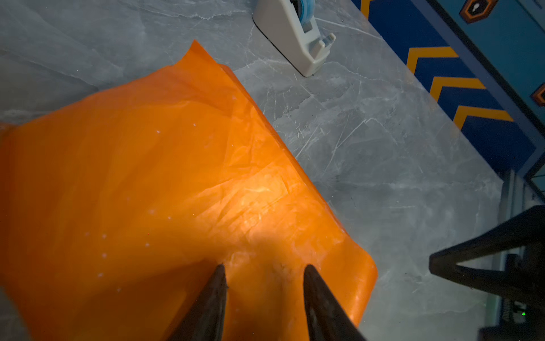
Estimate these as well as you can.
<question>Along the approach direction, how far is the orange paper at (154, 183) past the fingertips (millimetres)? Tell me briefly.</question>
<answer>Looking down the gripper's axis, the fingertips are behind the orange paper at (154, 183) by 19mm.</answer>
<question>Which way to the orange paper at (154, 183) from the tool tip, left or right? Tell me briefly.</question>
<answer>The orange paper at (154, 183) is positioned to the gripper's left.</answer>
